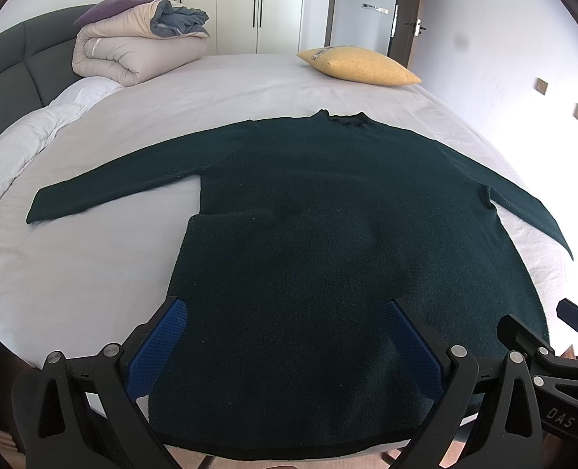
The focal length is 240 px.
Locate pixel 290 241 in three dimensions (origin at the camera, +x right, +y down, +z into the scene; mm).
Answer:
(2, 8, 273)

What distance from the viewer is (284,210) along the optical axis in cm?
31.6

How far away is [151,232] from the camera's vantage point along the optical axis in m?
0.284

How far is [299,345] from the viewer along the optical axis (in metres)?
0.192

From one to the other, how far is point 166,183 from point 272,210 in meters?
0.186

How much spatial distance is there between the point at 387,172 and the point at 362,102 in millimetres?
449

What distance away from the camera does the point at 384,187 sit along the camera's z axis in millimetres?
354

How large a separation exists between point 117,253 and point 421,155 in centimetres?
56.7

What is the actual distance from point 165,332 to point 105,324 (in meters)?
0.190

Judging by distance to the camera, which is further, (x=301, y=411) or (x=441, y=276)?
(x=441, y=276)

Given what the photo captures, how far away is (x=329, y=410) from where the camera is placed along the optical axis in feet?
0.507

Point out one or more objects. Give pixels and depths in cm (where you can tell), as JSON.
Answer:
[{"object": "rolled duvet", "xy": [133, 54]}, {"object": "yellow pillow", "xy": [358, 66], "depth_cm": 76.2}, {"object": "dark green sweater", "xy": [331, 221], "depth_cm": 30.2}, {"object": "bed", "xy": [253, 82], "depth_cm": 78.2}]

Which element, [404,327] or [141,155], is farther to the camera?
[141,155]

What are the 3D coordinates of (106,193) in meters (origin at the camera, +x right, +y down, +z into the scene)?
(-0.314, -0.071, 0.324)

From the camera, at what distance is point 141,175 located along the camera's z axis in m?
0.352

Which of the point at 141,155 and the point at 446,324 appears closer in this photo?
the point at 446,324

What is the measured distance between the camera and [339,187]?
352 mm

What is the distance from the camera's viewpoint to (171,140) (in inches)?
17.10
